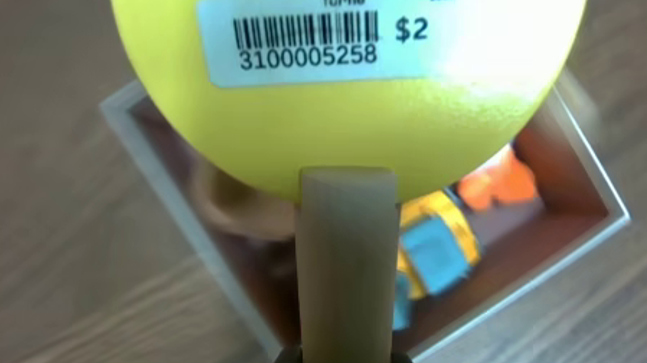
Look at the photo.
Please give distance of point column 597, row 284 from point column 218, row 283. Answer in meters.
0.271 m
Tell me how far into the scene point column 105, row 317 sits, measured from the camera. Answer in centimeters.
32.8 cm
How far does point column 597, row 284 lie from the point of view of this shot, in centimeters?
32.3 cm
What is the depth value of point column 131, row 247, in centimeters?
32.8 cm
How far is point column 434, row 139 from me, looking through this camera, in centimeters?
6.5 cm
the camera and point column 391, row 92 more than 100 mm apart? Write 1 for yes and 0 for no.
0
